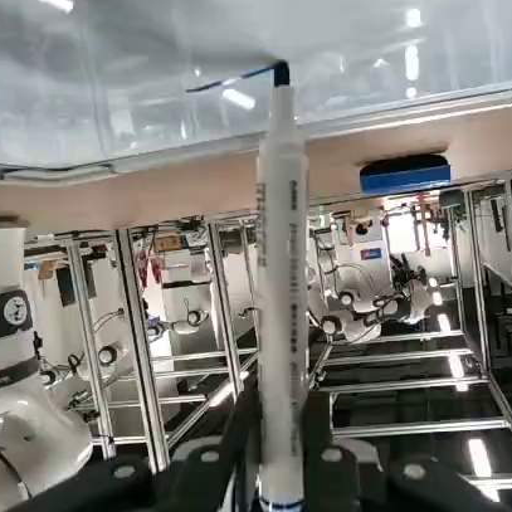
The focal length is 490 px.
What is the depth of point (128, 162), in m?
0.260
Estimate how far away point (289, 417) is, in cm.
13.8
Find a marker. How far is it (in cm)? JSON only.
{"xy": [279, 289], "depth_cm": 13.1}
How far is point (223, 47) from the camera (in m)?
0.129
